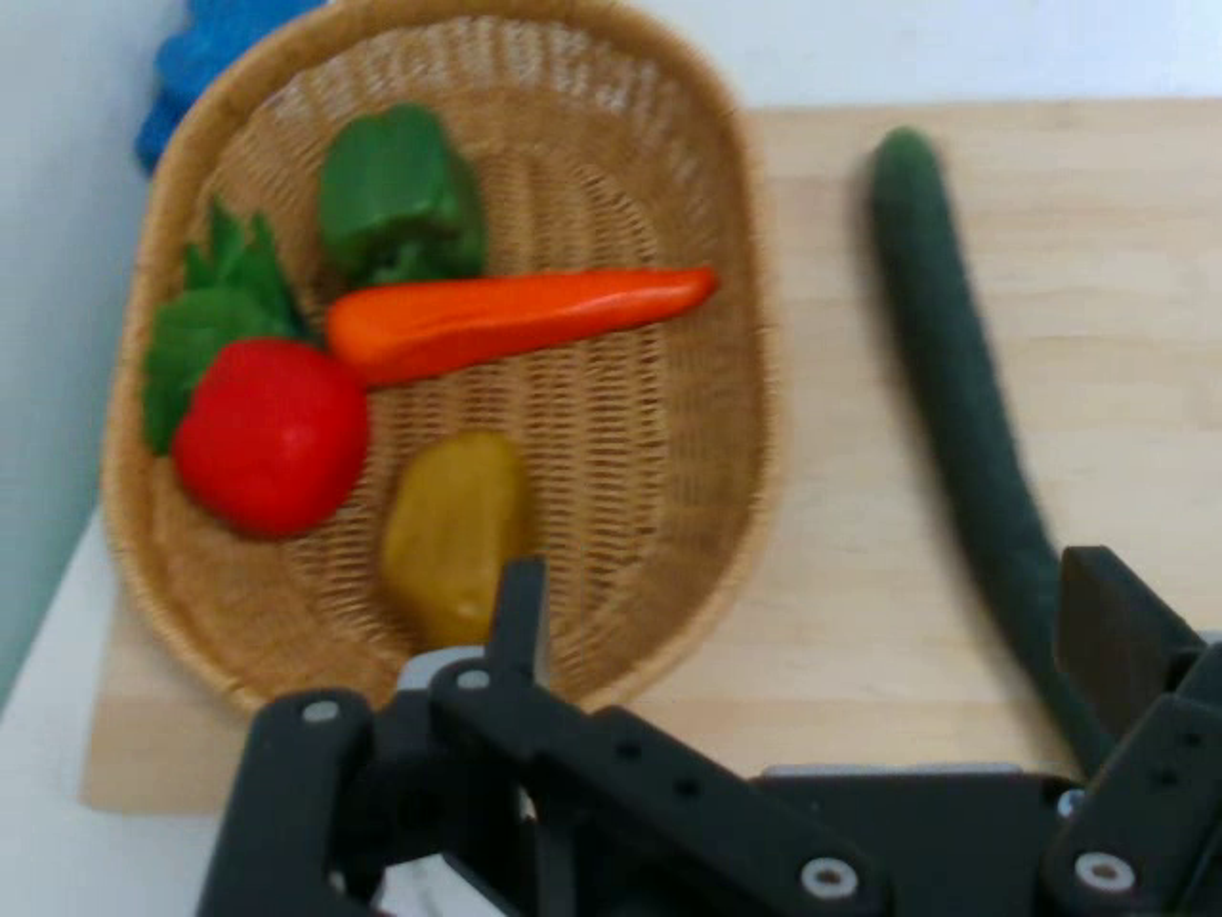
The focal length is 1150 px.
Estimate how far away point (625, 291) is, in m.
0.520
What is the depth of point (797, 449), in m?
0.516
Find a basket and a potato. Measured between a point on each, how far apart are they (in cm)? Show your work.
Basket: at (631, 117), depth ≈ 56.6 cm
Potato: at (449, 532), depth ≈ 44.5 cm
Offset in the image plane ≈ 20.8 cm
Depth offset = 56.6 - 44.5 = 12.1 cm
Distance = sqrt(offset in the image plane^2 + depth offset^2) = sqrt(20.8^2 + 12.1^2) = 24.1 cm
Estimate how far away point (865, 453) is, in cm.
51.4
